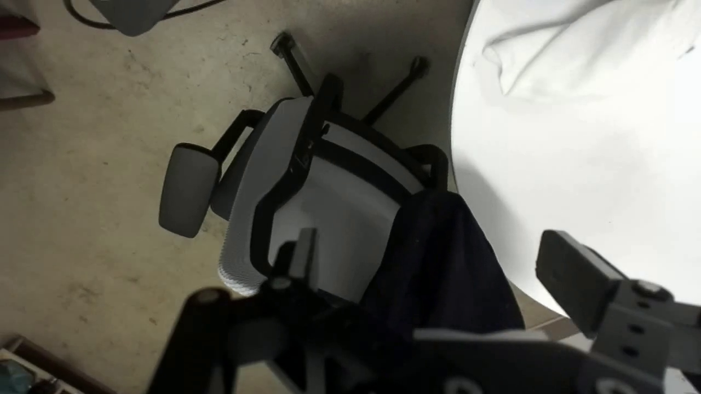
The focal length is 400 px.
Does the black garment or the point at (376, 69) sit farther from the camera? Don't guess: give "NOT_FOUND" if it isn't shown. The point at (376, 69).
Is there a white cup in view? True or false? False.
